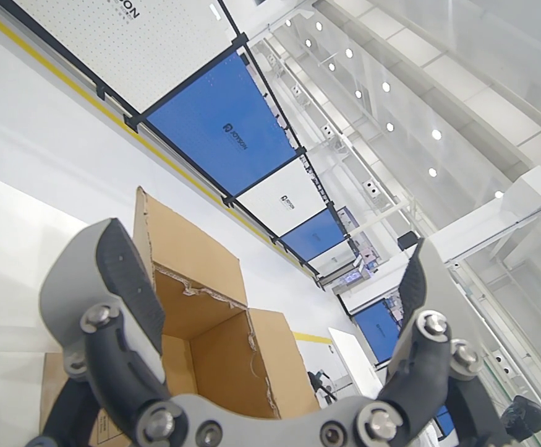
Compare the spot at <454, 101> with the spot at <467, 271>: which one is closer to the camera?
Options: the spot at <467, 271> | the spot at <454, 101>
the spot at <454, 101>
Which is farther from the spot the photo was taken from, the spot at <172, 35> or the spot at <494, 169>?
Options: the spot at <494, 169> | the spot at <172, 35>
the spot at <494, 169>
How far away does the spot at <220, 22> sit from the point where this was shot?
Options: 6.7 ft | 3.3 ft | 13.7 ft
6.7 ft
